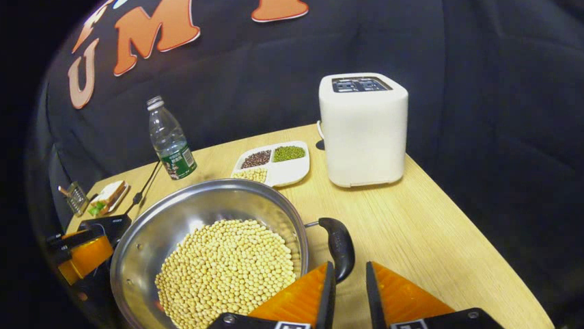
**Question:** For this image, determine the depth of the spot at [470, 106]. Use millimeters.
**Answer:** 442

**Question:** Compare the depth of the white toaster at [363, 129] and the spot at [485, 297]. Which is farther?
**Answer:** white toaster at [363, 129]

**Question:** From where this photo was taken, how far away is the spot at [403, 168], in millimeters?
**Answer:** 269

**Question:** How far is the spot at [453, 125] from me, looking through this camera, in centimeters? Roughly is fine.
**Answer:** 53

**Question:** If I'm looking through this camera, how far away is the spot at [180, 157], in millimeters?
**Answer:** 335

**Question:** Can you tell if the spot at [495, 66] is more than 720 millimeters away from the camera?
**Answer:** no

